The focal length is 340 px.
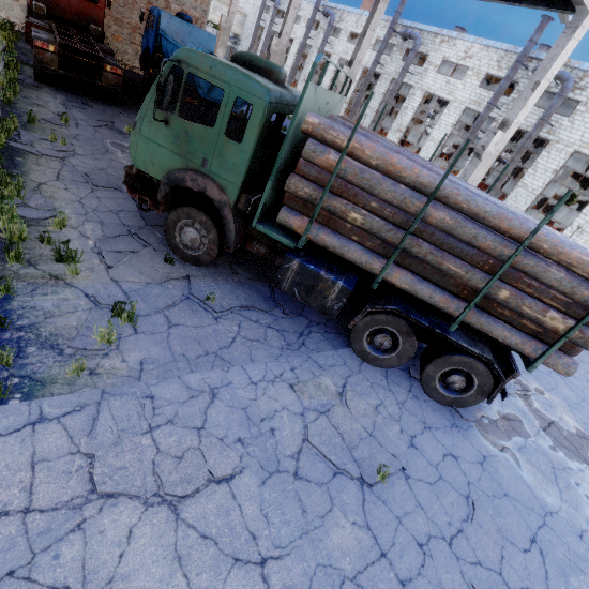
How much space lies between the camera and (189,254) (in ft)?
23.3

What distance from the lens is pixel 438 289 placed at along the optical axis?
5790 mm

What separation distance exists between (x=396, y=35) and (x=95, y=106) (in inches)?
1248

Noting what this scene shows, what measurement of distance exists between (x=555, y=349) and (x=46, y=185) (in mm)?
10250

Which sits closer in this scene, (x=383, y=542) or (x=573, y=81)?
(x=383, y=542)

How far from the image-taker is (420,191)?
5.16 m

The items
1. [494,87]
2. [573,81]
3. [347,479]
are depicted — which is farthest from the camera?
[494,87]

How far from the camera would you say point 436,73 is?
1162 inches

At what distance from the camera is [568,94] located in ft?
71.6

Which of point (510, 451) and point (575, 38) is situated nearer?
point (510, 451)

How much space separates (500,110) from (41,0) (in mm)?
28737

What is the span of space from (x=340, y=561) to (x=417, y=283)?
4011mm

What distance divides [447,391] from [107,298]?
644 cm

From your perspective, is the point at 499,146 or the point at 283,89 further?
the point at 499,146

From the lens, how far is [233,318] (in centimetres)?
645

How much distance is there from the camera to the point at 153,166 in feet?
20.9

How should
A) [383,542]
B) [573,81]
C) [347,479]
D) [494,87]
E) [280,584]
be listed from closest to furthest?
[280,584]
[383,542]
[347,479]
[573,81]
[494,87]

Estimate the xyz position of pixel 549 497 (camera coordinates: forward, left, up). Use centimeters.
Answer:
(610, -446, -355)

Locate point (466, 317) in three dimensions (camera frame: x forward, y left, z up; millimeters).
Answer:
(5752, -2861, -380)

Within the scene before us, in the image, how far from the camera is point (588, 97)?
21727mm

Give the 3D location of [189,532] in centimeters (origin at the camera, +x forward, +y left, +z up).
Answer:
(354, 108, -244)

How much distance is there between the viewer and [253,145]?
570 centimetres

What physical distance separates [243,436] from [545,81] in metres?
10.7
